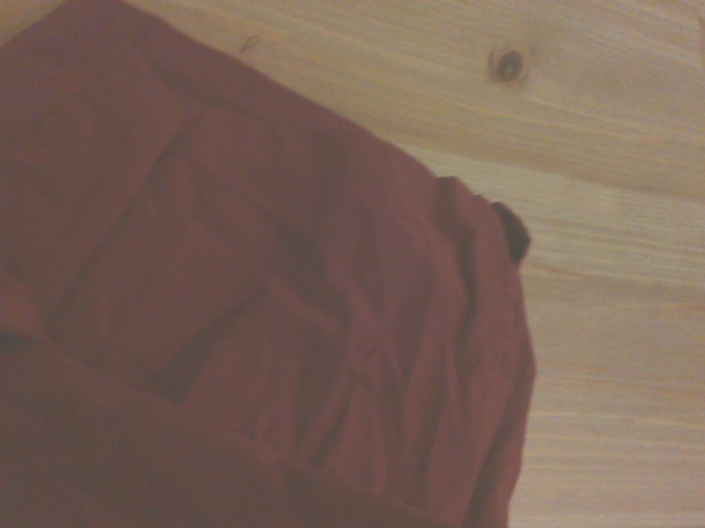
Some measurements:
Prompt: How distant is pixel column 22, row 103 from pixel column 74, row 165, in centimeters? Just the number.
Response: 2.7

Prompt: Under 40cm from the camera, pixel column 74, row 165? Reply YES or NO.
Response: YES

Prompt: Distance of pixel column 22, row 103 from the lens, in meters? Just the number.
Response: 0.234

